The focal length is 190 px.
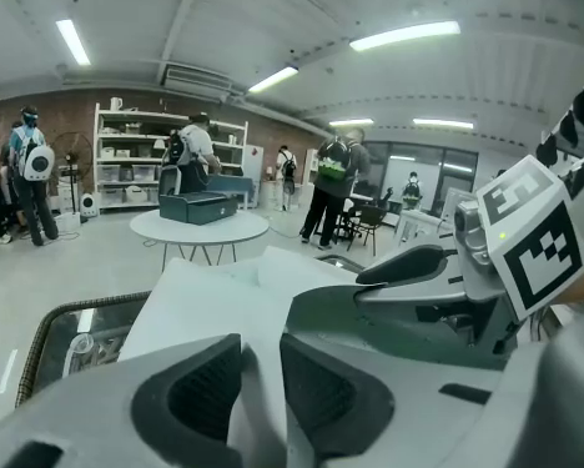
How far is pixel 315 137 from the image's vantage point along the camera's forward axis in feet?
19.413

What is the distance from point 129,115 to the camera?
226.9 centimetres

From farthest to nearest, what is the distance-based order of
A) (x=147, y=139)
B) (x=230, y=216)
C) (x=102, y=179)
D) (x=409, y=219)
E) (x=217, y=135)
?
(x=217, y=135), (x=147, y=139), (x=102, y=179), (x=409, y=219), (x=230, y=216)

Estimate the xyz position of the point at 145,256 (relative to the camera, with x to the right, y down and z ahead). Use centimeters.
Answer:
(-147.3, 22.2, 154.4)

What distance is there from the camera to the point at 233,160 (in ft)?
13.927

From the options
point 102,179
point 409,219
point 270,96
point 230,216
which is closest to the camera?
point 230,216

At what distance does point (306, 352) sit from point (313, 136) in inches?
262.89

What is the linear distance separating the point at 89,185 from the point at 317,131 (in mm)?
6104

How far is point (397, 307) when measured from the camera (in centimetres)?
15.2

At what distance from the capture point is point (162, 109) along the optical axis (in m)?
2.817

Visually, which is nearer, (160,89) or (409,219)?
(409,219)

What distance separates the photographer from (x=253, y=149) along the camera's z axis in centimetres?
416.8

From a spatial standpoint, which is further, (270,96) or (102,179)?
(270,96)

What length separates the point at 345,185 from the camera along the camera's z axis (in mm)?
2238

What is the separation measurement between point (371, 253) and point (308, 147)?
171.33 inches

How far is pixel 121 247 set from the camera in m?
1.563

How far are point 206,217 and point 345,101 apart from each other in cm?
488.7

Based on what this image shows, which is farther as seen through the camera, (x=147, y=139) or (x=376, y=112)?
(x=376, y=112)

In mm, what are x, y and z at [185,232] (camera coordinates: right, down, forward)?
(-294, -5, 469)

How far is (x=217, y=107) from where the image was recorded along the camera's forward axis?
3708 mm

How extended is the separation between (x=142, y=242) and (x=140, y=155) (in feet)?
6.765

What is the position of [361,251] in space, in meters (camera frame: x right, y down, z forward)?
(1.071, 0.262, 2.881)

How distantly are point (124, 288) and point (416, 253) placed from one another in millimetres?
1683
